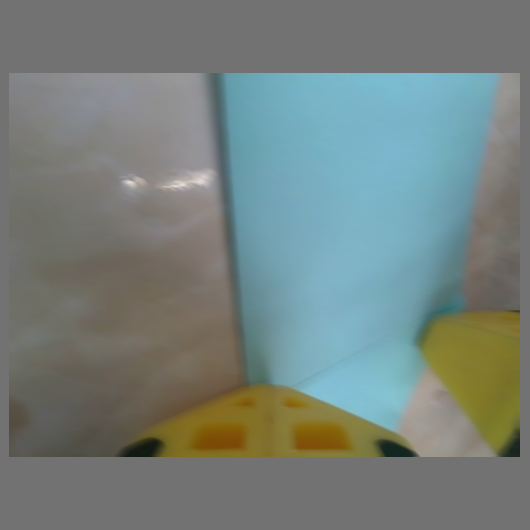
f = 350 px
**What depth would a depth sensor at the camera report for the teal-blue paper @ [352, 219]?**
about 9.4 cm

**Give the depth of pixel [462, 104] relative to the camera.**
about 10.7 cm

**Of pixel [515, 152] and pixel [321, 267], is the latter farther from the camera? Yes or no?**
no

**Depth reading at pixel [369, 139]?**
about 9.1 cm

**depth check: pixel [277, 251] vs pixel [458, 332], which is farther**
pixel [458, 332]

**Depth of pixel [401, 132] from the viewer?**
about 9.6 cm

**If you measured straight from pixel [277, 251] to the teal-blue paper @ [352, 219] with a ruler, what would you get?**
about 2.5 cm

